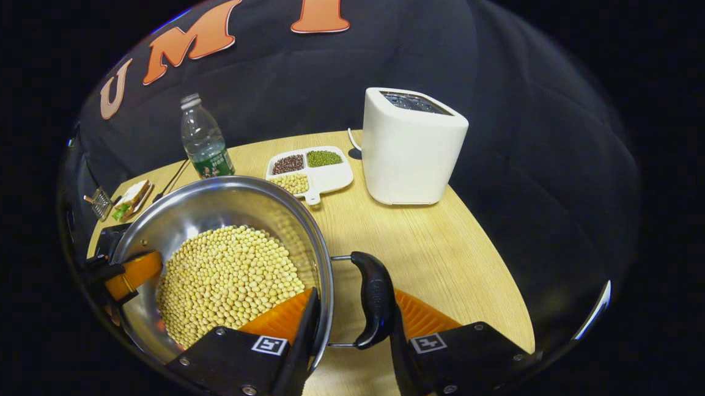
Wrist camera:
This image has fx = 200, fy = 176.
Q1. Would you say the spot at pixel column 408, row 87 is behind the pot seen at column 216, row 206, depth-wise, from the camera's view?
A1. Yep.

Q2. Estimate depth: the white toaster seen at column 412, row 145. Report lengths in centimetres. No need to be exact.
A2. 22 centimetres.

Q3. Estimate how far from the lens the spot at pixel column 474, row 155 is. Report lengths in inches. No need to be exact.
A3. 25 inches.

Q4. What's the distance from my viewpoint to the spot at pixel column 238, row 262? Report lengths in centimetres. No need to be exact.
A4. 18 centimetres.

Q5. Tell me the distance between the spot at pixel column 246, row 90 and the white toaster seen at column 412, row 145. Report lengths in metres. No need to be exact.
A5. 0.49 metres.

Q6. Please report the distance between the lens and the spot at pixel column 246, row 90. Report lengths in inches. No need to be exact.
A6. 16 inches.

